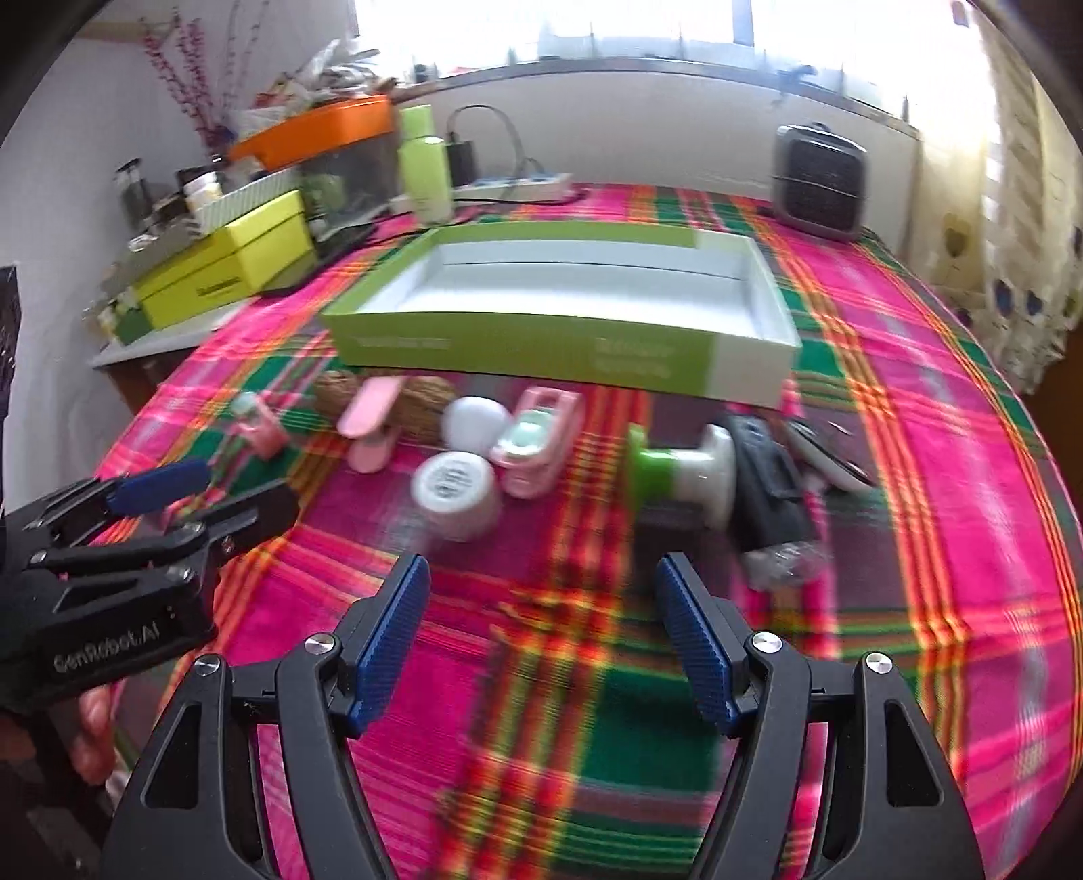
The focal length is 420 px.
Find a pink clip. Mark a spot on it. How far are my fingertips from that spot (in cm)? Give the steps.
Where the fingertips would meet: at (541, 569), depth ~ 12.9 cm
Pink clip: at (532, 468), depth ~ 14.2 cm
Forward = object depth - fingertip depth = 14.2 - 12.9 = 1.3 cm
Right of the fingertips ~ -0.3 cm
Down from the fingertips ~ -3.2 cm
Total distance = sqrt(forward**2 + right**2 + down**2) = sqrt(1.3**2 + (-0.3)**2 + (-3.2)**2) = 3.5 cm
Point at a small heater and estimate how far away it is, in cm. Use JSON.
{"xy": [818, 197], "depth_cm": 32.3}
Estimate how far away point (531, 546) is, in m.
0.139
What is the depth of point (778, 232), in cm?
35.4
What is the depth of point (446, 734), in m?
0.097
